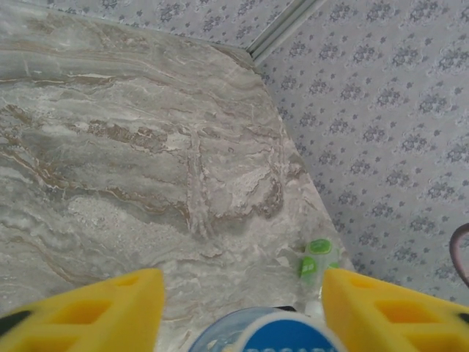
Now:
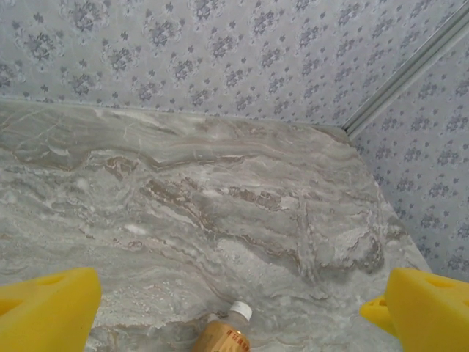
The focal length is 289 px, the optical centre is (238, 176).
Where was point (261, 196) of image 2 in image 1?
[139, 133]
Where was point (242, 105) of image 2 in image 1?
[112, 0]
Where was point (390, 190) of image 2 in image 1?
[293, 125]
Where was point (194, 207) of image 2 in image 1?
[26, 152]
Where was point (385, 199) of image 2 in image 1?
[288, 134]
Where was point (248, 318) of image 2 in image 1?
hidden
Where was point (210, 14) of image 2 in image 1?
out of view
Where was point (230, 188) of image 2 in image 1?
[91, 123]
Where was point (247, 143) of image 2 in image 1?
[119, 58]
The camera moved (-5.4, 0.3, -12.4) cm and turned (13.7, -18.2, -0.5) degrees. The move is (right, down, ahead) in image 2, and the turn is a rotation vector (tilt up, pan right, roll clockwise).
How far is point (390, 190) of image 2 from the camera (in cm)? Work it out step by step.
Same point in image 1: (293, 125)
Lens distortion: small
Corrected for the turn = (293, 125) rotated by (-13.7, 18.2, 0.5) degrees = (397, 194)
Shift in x = 397 - 390 = 7 px, too small to triangulate
Depth: about 85.1 cm
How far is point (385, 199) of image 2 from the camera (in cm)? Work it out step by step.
Same point in image 1: (288, 134)
Lens distortion: small
Corrected for the turn = (288, 134) rotated by (-13.7, 18.2, 0.5) degrees = (392, 204)
Shift in x = 392 - 385 = 7 px, too small to triangulate
Depth: about 78.5 cm
